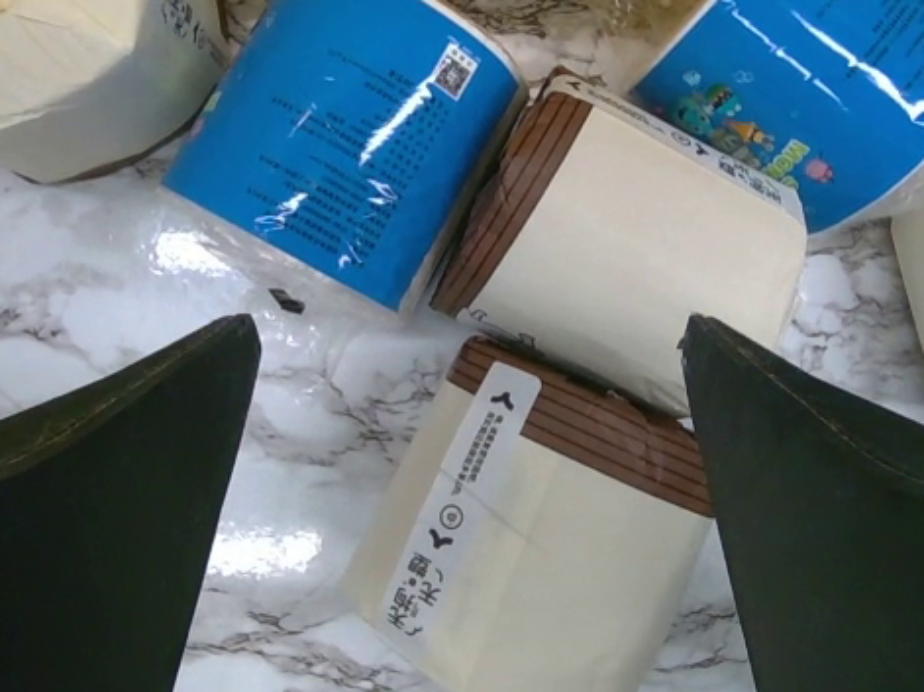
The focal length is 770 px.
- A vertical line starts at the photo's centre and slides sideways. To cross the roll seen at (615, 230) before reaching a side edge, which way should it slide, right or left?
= right
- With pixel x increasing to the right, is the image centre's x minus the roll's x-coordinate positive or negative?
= negative
